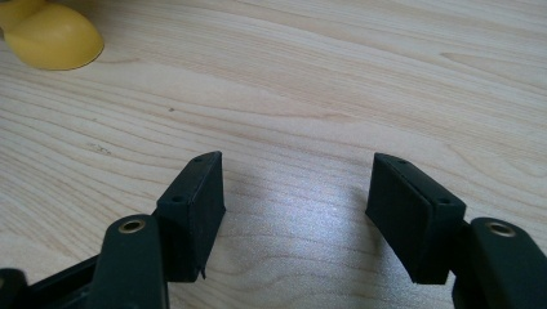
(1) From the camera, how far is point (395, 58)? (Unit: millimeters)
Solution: 152 mm
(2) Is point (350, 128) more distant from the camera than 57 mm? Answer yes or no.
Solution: yes
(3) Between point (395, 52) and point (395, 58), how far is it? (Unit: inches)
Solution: 0.2 in
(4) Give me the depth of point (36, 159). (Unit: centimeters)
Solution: 11.9 cm
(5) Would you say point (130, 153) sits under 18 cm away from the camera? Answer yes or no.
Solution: yes
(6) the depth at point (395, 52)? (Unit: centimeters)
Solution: 15.5 cm
